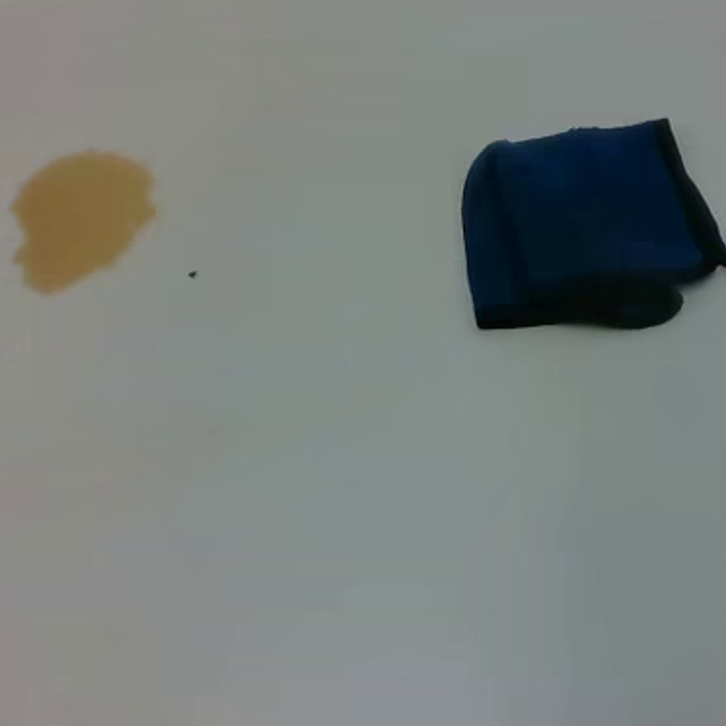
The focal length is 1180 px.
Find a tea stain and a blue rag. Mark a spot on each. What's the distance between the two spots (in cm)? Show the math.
Tea stain: at (80, 217), depth ≈ 61.8 cm
Blue rag: at (580, 228), depth ≈ 59.6 cm
Offset in the image plane ≈ 25.8 cm
Depth offset = 61.8 − 59.6 = 2.2 cm
Distance = √(offset in the image plane² + depth offset²) = √(25.8² + 2.2²) = 25.9 cm
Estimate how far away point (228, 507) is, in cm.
52.8
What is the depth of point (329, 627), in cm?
49.7
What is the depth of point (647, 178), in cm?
61.8
